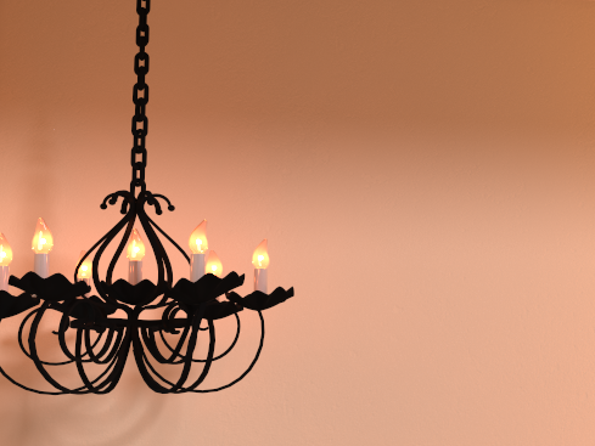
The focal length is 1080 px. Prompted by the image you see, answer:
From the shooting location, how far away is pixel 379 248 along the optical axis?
266cm

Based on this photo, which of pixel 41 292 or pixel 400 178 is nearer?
pixel 41 292

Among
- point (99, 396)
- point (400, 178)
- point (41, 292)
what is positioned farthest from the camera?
point (400, 178)

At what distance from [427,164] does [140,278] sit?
2.93ft

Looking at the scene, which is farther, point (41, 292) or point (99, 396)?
point (99, 396)

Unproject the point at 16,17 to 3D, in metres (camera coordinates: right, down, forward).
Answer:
(-0.67, -0.49, 2.67)

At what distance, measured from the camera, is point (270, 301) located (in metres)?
2.13

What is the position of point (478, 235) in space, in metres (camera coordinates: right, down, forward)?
(0.46, 0.03, 2.70)

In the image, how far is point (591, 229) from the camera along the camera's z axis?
2.74m

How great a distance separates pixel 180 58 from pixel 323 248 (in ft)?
1.91

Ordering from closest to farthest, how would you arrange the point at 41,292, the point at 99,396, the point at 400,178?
the point at 41,292
the point at 99,396
the point at 400,178

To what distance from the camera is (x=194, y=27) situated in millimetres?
2723

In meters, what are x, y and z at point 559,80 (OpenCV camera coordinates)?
(0.69, -0.38, 2.81)

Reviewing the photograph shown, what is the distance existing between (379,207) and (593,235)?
1.87 ft

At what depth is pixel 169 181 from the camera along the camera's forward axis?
8.63 feet

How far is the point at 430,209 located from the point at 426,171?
98mm

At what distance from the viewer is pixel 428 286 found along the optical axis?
8.72ft

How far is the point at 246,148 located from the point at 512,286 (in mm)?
748

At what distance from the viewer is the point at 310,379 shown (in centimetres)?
258

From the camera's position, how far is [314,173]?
2.68m

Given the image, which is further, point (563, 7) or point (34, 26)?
point (563, 7)

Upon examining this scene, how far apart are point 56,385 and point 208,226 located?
0.76 meters

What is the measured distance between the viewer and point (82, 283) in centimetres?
192
